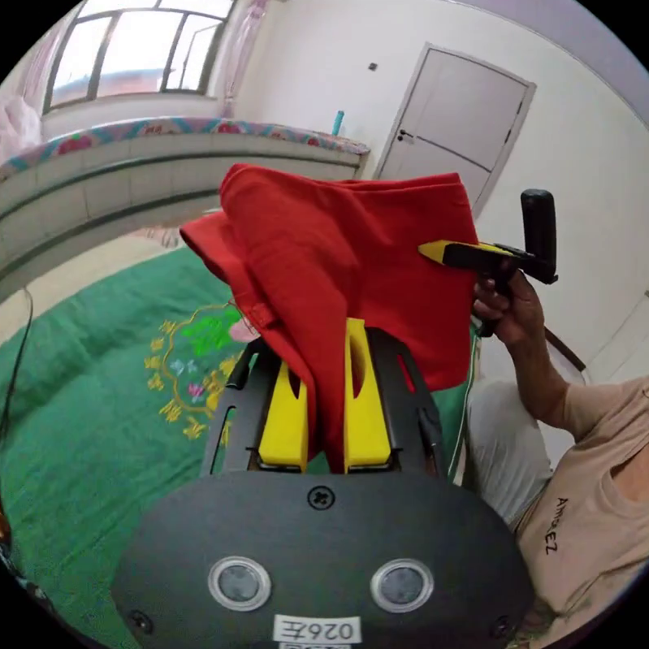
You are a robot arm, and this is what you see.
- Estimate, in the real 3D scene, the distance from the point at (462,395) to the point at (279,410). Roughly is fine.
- 45cm
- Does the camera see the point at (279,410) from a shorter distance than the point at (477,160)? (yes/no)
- yes
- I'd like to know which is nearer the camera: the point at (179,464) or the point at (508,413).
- the point at (179,464)
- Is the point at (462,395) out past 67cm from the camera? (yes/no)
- no
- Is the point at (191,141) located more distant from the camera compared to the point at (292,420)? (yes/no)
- yes
